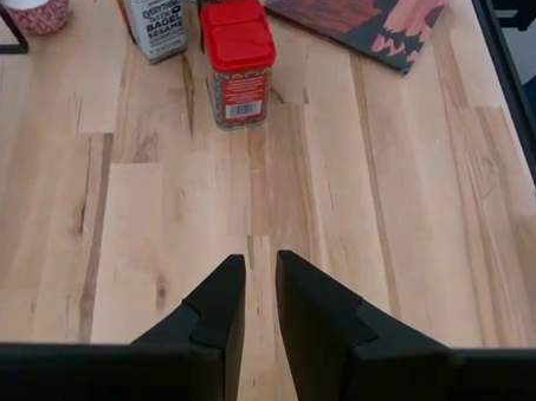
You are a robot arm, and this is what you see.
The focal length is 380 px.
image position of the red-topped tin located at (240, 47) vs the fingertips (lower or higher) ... higher
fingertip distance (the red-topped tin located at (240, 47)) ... 211 mm
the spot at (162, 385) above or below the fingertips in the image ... below
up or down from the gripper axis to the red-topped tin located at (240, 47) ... up
